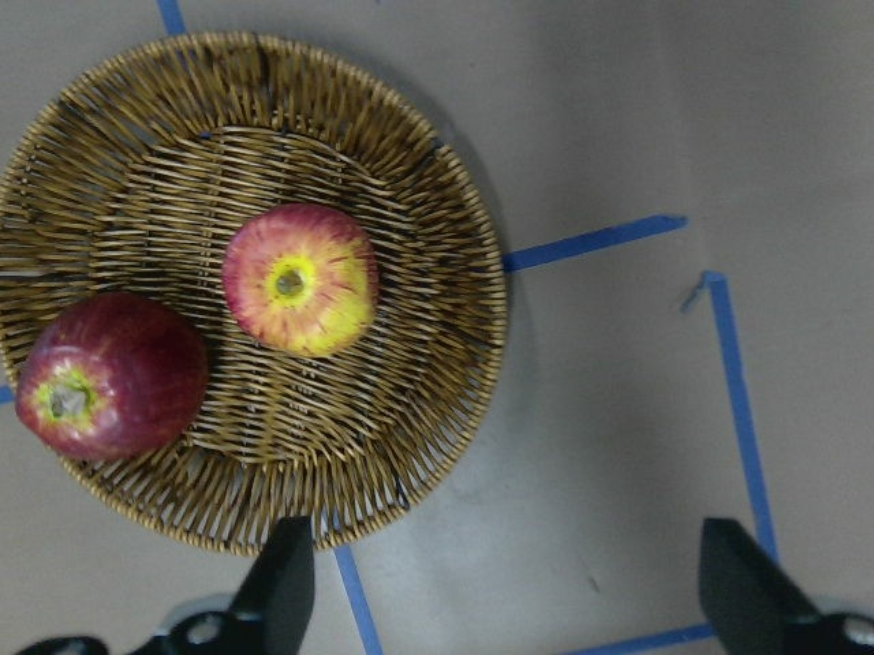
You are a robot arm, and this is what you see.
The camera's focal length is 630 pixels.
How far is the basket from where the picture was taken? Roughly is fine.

32 centimeters.

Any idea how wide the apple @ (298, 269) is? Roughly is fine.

7 centimeters.

